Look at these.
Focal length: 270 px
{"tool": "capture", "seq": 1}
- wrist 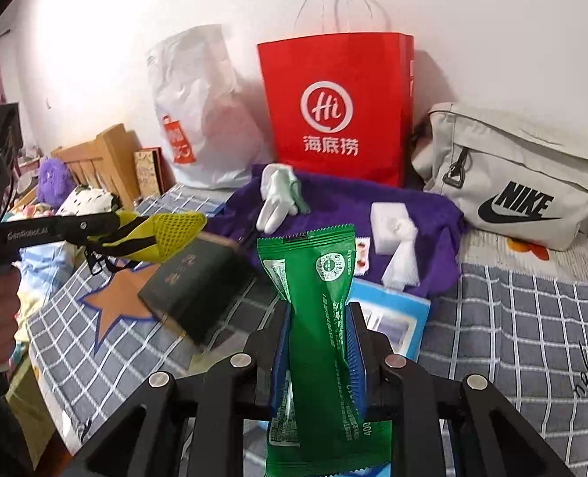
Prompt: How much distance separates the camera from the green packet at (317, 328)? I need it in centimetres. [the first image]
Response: 11.3

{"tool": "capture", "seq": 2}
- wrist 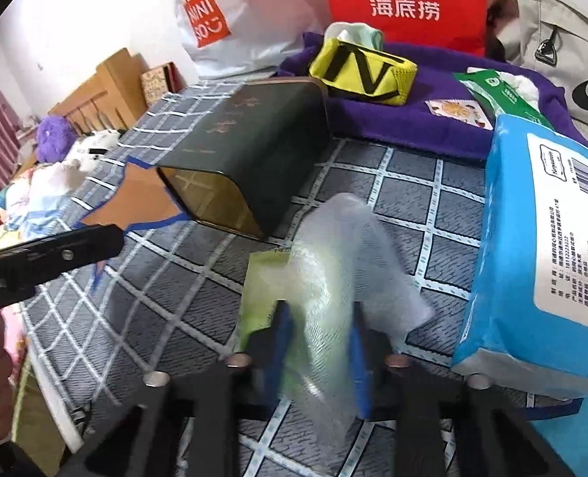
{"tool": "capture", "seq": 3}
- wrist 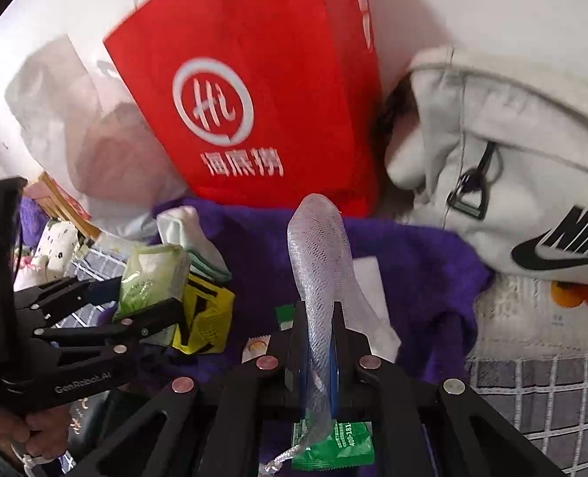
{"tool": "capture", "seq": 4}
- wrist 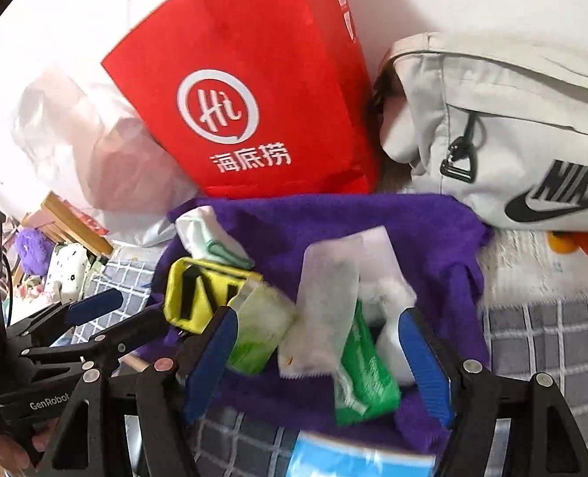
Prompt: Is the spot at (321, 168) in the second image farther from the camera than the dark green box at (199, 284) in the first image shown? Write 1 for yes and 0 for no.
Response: 0

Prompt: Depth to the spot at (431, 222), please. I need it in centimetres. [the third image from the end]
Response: 15.7

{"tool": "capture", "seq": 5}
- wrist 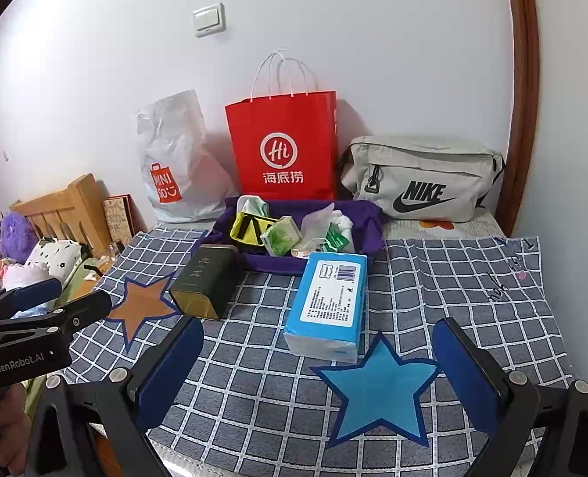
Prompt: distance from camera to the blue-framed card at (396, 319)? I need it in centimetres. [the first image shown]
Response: 20.8

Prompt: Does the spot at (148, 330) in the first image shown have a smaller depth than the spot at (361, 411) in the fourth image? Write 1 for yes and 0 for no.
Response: 0

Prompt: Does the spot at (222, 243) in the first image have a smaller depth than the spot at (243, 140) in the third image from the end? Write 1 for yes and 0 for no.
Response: 0

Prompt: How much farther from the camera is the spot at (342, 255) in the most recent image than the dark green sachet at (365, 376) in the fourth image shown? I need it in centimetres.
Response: 24.6

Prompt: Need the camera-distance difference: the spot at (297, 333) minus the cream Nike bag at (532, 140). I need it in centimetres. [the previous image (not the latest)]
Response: 8.7

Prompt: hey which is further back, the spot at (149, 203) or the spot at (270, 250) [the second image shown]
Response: spot at (149, 203)

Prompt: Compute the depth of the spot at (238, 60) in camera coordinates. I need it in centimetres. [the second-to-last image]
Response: 17.4

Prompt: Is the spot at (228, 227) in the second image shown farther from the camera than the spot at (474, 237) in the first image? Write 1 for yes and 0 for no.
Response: 0

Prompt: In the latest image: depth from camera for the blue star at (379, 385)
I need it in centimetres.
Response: 27.9

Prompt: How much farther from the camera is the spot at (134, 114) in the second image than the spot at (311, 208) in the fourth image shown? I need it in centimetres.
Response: 45.2

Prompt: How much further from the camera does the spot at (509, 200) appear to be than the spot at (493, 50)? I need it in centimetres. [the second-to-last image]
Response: 6.1

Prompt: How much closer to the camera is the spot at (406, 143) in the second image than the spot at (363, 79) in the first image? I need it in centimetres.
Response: 13.1

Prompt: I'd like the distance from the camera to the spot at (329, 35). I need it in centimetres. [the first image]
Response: 30.0

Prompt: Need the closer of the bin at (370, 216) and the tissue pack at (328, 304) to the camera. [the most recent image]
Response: tissue pack

